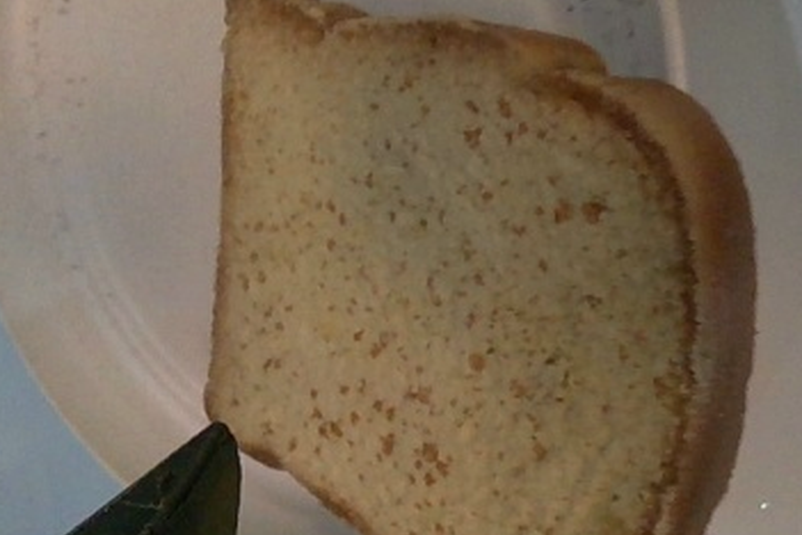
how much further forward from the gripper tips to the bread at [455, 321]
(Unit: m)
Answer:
0.070
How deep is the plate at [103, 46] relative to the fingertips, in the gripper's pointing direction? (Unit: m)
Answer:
0.183
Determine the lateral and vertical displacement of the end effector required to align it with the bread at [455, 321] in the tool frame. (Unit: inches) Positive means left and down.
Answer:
+0.9, +1.1
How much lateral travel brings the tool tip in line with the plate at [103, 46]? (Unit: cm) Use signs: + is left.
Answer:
+13.5
